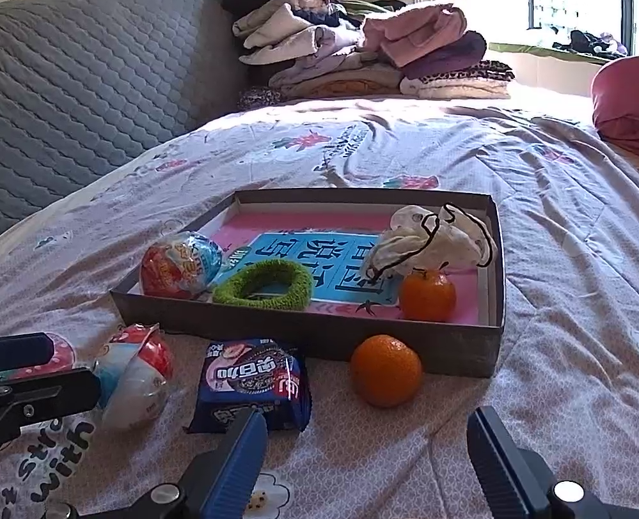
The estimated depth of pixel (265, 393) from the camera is 7.6 inches.
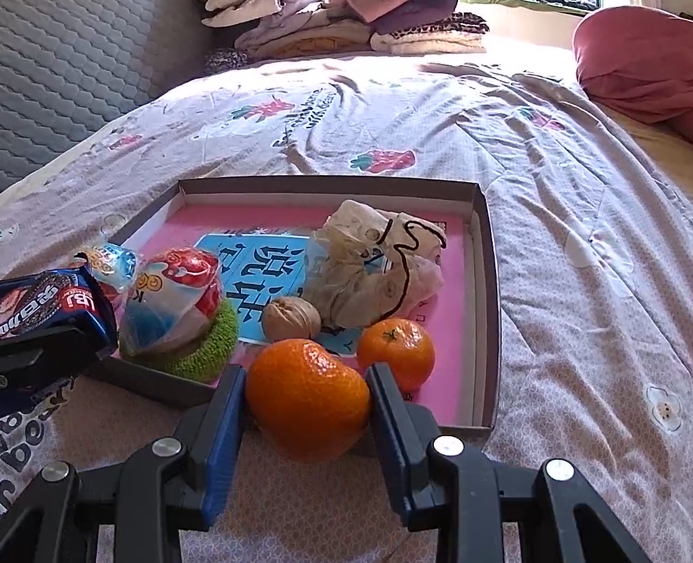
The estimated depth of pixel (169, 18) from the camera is 38.0 inches.
